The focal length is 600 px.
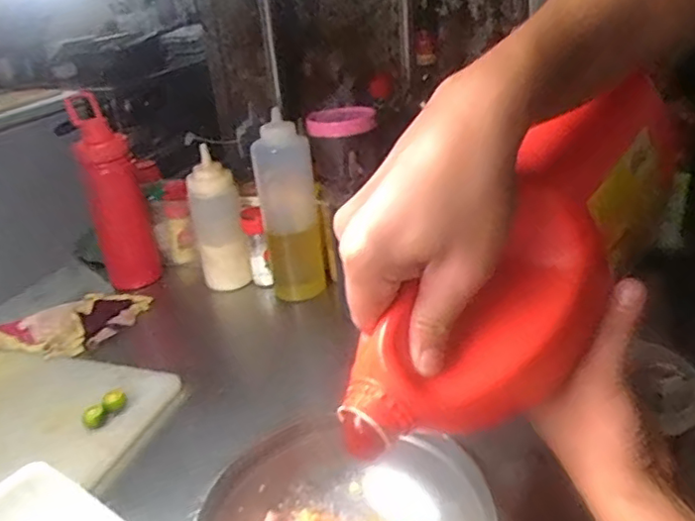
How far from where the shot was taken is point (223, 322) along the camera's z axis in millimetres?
844

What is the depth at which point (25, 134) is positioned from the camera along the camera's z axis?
73.0cm

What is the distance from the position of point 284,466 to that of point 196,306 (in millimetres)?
398

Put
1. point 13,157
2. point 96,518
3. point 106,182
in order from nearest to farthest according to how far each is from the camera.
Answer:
point 96,518
point 13,157
point 106,182

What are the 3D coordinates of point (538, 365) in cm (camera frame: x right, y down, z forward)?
(10.7, 5.9, 33.3)

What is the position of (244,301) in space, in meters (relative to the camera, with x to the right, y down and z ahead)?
(-0.148, 0.059, 0.857)

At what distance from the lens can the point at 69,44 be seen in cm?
57.9

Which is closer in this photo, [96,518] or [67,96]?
[96,518]

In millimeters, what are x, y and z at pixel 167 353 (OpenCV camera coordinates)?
(-243, 125, 802)

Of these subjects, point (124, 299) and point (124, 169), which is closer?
point (124, 299)

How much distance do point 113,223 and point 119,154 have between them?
0.497 feet

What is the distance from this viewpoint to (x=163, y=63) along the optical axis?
68.8 cm

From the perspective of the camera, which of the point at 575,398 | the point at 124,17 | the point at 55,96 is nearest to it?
the point at 575,398

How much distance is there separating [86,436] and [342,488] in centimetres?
25.9

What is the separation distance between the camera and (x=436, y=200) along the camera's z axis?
0.914ft

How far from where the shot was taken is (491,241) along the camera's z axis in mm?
292

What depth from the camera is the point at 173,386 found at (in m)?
0.62

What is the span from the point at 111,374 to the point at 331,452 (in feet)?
0.93

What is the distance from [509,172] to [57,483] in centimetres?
36.8

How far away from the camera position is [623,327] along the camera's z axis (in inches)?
14.06

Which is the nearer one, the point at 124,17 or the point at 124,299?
the point at 124,17

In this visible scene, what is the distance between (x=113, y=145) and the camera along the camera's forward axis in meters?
0.84

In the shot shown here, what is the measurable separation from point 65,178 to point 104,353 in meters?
0.27
